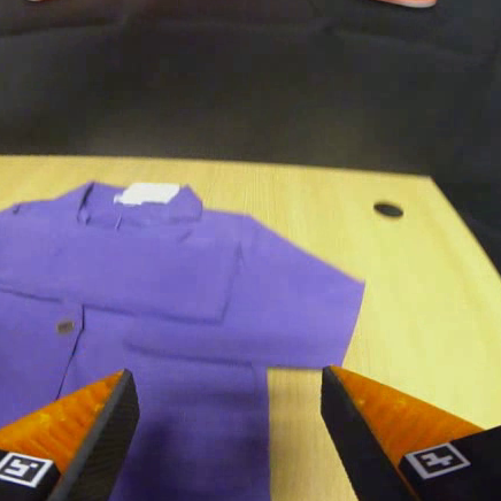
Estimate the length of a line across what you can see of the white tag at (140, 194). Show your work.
Real span: about 9.6 cm
Endpoints: (118, 194), (176, 194)
Span in pixels = 176 - 118 = 58 px
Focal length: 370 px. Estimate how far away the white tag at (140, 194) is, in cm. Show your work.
Depth = focal length * real span / span in pixels = 370 * 9.6 / 58 = 61.2 cm
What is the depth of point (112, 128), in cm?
65.9
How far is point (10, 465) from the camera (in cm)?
6.3
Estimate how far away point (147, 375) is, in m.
0.29
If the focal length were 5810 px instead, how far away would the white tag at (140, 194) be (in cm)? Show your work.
Depth = focal length * real span / span in pixels = 5810 * 9.6 / 58 = 961.7 cm
